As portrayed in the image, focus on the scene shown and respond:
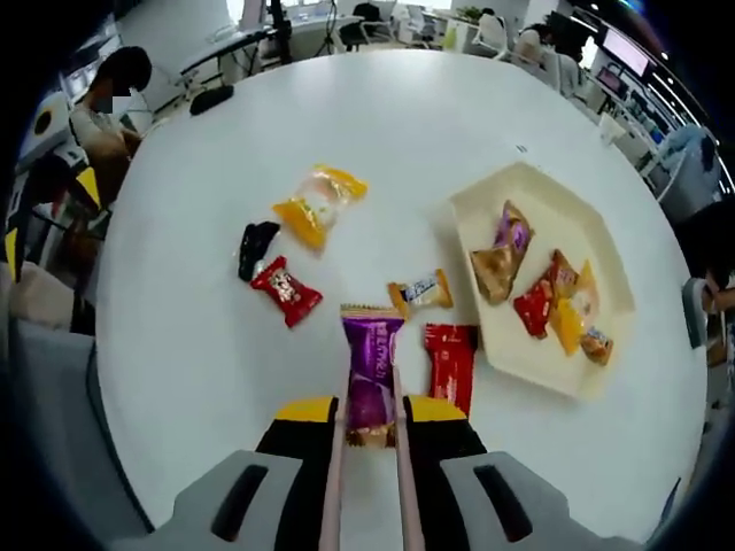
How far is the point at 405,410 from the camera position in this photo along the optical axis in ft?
0.29

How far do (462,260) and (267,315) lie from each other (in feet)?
0.49

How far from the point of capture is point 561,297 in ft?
0.47

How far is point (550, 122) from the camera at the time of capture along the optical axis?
299 millimetres

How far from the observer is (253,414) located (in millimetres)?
132

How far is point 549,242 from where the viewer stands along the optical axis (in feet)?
0.59

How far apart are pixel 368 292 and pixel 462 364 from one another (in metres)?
0.08

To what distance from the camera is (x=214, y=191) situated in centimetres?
20.4

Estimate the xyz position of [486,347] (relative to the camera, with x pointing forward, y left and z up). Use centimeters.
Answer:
(12.1, -6.4, -3.5)

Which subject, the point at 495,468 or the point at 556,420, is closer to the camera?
the point at 495,468

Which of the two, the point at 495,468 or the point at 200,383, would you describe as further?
the point at 200,383

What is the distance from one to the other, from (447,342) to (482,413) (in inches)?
2.31

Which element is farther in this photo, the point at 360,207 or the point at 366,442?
the point at 360,207

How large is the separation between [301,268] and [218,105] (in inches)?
16.81

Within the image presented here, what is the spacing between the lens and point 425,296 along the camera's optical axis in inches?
6.17

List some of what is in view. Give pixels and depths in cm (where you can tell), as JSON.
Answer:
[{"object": "purple snack packet", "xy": [370, 370], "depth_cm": 13.0}, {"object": "red packet", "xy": [451, 362], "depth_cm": 13.8}, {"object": "white table", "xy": [185, 344], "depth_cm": 14.7}, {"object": "orange-and-clear packet", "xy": [315, 203]}, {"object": "black candy", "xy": [256, 246], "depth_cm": 16.9}, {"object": "small yellow-ended candy", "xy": [419, 292], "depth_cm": 15.7}]

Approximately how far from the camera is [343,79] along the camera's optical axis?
0.30 meters

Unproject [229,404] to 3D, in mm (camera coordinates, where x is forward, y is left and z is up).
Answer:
(133, 99, -84)
